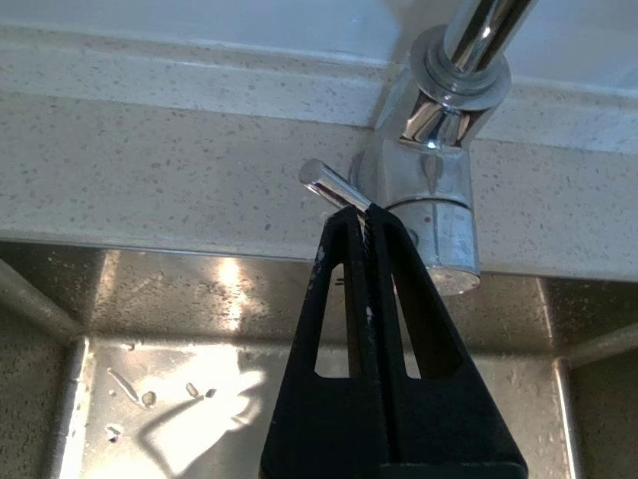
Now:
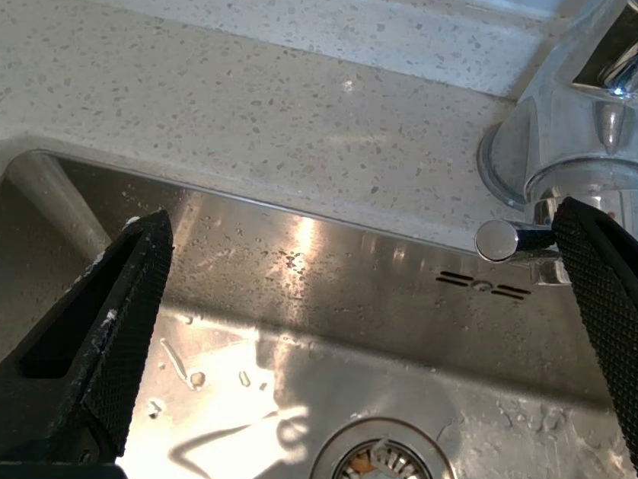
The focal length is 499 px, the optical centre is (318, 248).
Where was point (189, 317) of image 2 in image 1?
[131, 344]
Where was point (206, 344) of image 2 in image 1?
[151, 365]
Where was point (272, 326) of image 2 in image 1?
[209, 337]
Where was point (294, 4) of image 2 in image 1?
[173, 76]
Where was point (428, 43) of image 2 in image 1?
[294, 93]
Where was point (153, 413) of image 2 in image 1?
[113, 438]
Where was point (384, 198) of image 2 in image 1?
[276, 233]
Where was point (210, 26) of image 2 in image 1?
[101, 98]
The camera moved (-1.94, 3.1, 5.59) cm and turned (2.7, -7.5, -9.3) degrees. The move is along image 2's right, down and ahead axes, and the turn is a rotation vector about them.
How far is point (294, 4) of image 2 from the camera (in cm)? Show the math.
Same point in image 1: (173, 76)
Lens distortion: small
Without the rotation = (173, 76) rotated by (-2.7, 7.5, 9.3) degrees = (269, 91)
Shift in y = 91 - 4 = 87 px
Pixels from centre = 91 - 248 = -157 px
Depth = (focal length * move down - pixels from centre * move ahead) / shift = (499 * 3.1 - (-157) * 5.59) / 87 = (1546.9 - (-877.63)) / 87 = 2424.53 / 87 = 27.9 cm
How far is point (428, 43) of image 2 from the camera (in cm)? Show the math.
Same point in image 1: (294, 93)
Lens distortion: small
Without the rotation = (294, 93) rotated by (-2.7, 7.5, 9.3) degrees = (382, 121)
Shift in y = 121 - 43 = 78 px
Pixels from centre = 121 - 248 = -127 px
Depth = (focal length * move down - pixels from centre * move ahead) / shift = (499 * 3.1 - (-127) * 5.59) / 78 = (1546.9 - (-709.93)) / 78 = 2256.83 / 78 = 28.9 cm
